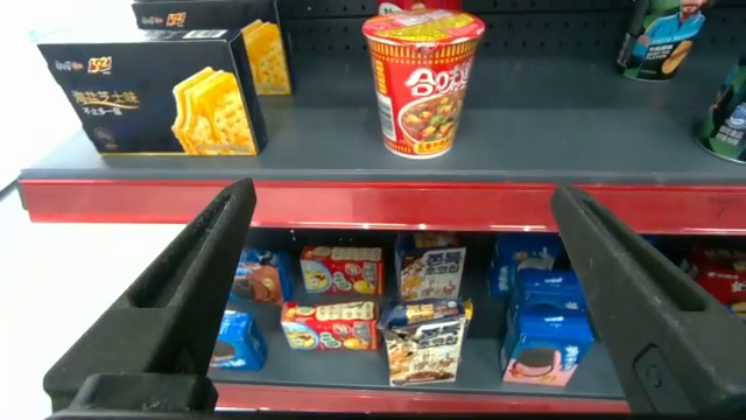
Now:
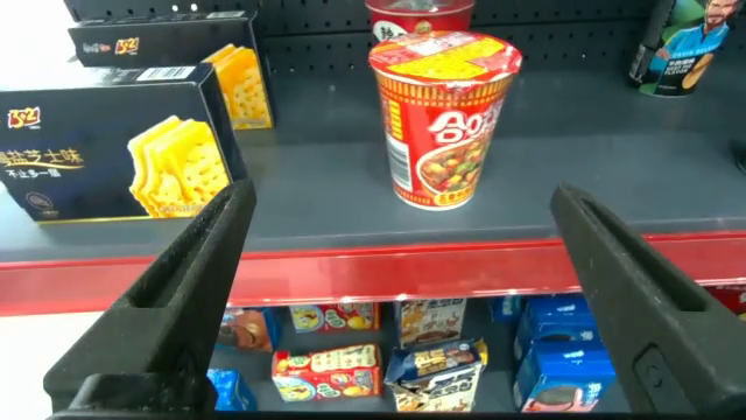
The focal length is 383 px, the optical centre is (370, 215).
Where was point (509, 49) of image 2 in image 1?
[477, 22]
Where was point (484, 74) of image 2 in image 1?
[448, 38]
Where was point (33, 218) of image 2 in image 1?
[98, 150]
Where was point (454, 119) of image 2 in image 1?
[424, 75]
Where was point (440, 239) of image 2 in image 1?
[415, 179]
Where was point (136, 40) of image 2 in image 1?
[183, 14]
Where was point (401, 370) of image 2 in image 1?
[392, 316]
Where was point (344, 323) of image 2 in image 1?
[350, 286]
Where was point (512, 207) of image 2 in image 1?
[480, 158]
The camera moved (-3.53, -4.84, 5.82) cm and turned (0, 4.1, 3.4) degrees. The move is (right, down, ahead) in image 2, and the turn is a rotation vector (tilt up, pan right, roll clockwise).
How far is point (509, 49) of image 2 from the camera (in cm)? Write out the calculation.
In image 1: (477, 22)
Lens distortion: small
With the camera's turn undone = (477, 22) rotated by (0, -4.1, -3.4) degrees = (437, 20)
Shift in x = 437 - 509 = -72 px
Pixels from centre = 437 - 370 = 67 px
Depth = (focal length * move right - pixels from centre * move ahead) / shift = (383 * (-3.53) - 67 * 5.82) / (-72) = (-1351.99 - 389.94) / (-72) = -1741.93 / (-72) = 24.2 cm
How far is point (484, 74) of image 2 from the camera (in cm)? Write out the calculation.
In image 1: (448, 38)
Lens distortion: small
With the camera's turn undone = (448, 38) rotated by (0, -4.1, -3.4) degrees = (409, 36)
Shift in x = 409 - 484 = -75 px
Pixels from centre = 409 - 370 = 39 px
Depth = (focal length * move right - pixels from centre * move ahead) / shift = (383 * (-3.53) - 39 * 5.82) / (-75) = (-1351.99 - 226.98) / (-75) = -1578.97 / (-75) = 21.1 cm
